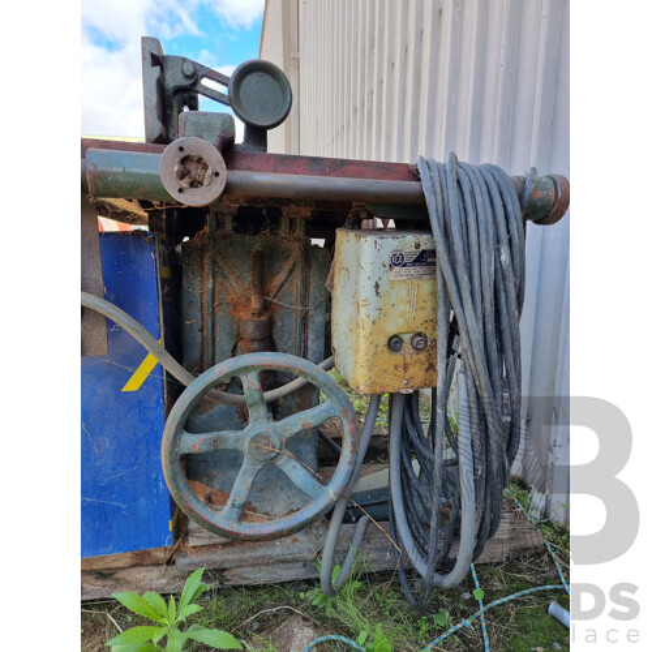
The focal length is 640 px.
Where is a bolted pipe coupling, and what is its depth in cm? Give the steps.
Pixel: (193, 171)
Endpoints: (171, 142), (215, 200)
Size in the image = sqrt((215 - 171)**2 + (200 - 142)**2) = 73 px
True size ~ 10.9 cm
Depth = focal length * true size / size in the image = 640 * 10.9 / 73 = 95.6 cm
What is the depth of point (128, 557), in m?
1.241
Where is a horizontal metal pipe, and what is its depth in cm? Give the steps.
Pixel: (290, 188)
Endpoints: (82, 172), (567, 200)
Size in the image = sqrt((567 - 82)**2 + (200 - 172)**2) = 486 px
True size ~ 76.2 cm
Depth = focal length * true size / size in the image = 640 * 76.2 / 486 = 100.3 cm
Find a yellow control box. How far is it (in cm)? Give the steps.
Pixel: (385, 309)
Endpoints: (382, 230), (387, 391)
Size in the image = sqrt((387 - 382)**2 + (391 - 230)**2) = 161 px
True size ~ 27.0 cm
Depth = focal length * true size / size in the image = 640 * 27.0 / 161 = 107.3 cm
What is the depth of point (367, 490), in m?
1.404
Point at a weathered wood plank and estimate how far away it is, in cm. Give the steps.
Pixel: (277, 557)
Endpoints: (81, 577), (539, 533)
Size in the image = sqrt((539 - 81)**2 + (577 - 533)**2) = 460 px
True size ~ 90.9 cm
Depth = focal length * true size / size in the image = 640 * 90.9 / 460 = 126.5 cm
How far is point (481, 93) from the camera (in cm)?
165.6
